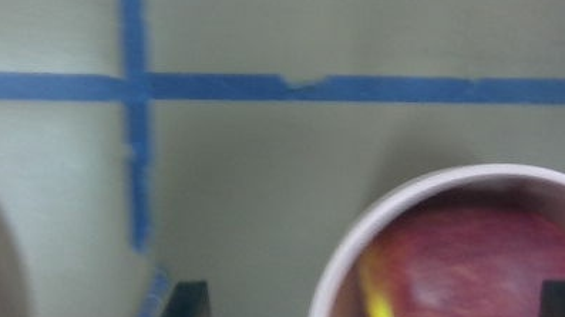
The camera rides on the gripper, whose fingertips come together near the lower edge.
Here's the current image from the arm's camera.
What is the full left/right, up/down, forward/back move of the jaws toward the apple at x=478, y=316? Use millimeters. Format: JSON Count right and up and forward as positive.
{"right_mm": 34, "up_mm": -21, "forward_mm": 42}
